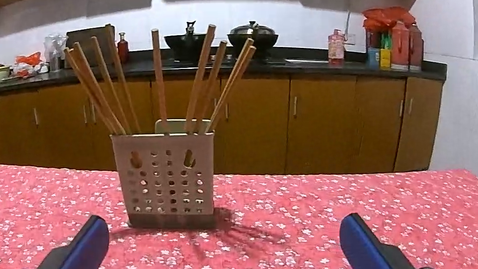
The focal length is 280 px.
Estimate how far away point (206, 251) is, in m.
0.337
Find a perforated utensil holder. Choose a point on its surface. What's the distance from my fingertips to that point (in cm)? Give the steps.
Where the fingertips would meet: at (227, 218), depth ≈ 12.9 cm
Perforated utensil holder: at (166, 173), depth ≈ 35.4 cm
Forward = object depth − fingertip depth = 35.4 − 12.9 = 22.5 cm
Right of the fingertips ≈ -7.6 cm
Down from the fingertips ≈ 0.6 cm
Total distance = √(forward² + right² + down²) = √(22.5² + (-7.6)² + 0.6²) = 23.8 cm
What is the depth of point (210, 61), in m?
1.559
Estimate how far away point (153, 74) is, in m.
1.434
